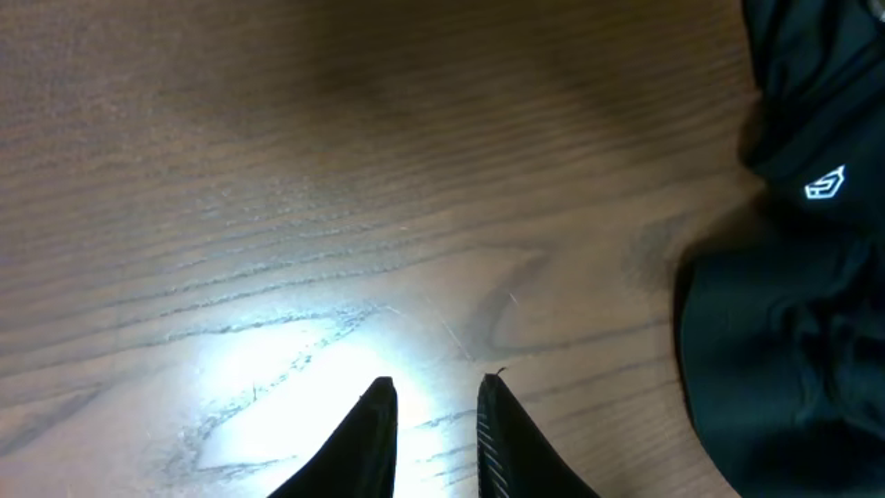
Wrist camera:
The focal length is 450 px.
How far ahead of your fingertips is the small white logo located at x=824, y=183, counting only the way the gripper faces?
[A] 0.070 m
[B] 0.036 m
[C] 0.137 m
C
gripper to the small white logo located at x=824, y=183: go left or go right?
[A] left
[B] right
B
